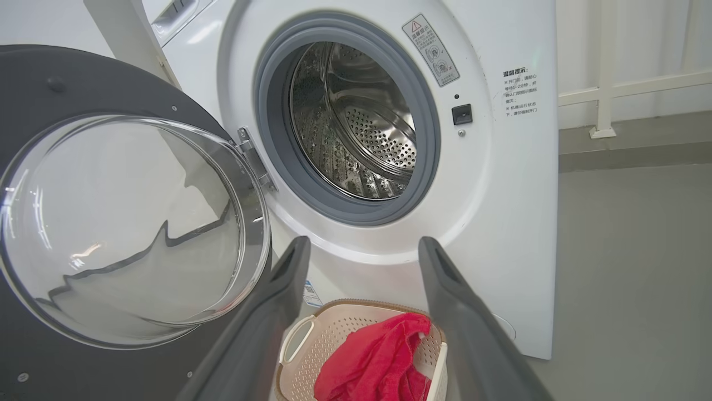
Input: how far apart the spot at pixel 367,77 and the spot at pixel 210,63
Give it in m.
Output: about 0.32 meters
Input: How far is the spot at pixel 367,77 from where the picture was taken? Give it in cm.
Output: about 61 centimeters
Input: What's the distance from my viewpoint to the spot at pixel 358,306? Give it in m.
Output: about 0.53 meters
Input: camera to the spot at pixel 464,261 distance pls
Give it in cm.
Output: about 39 centimeters
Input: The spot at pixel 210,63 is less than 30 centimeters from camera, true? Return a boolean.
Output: false
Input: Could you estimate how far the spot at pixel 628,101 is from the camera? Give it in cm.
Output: about 74 centimeters
